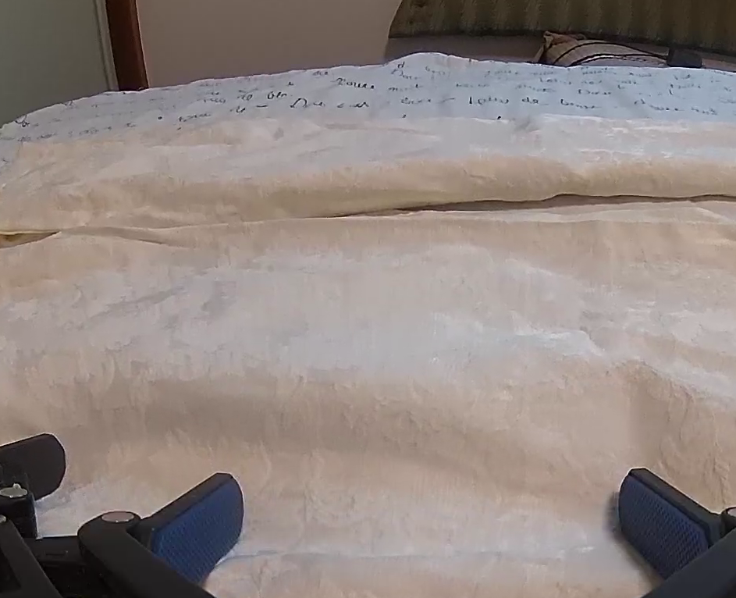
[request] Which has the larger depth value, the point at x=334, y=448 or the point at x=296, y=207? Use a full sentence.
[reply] When the point at x=334, y=448 and the point at x=296, y=207 are compared by camera distance, the farther is the point at x=296, y=207.
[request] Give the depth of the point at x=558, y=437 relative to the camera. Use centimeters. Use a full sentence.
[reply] Along the camera's viewing axis, the point at x=558, y=437 is 16.1 cm out.
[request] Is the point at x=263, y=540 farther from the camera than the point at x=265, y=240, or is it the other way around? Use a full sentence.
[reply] Checking the point at x=263, y=540 against the point at x=265, y=240, the farther from the camera turns out to be the point at x=265, y=240.
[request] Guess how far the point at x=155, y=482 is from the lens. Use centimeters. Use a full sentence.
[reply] From where the picture was taken, the point at x=155, y=482 is about 17.1 cm away.
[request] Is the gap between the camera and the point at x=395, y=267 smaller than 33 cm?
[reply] yep
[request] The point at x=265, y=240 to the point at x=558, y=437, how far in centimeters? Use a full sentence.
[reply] A string stretched from the point at x=265, y=240 to the point at x=558, y=437 would measure 17.2 cm.
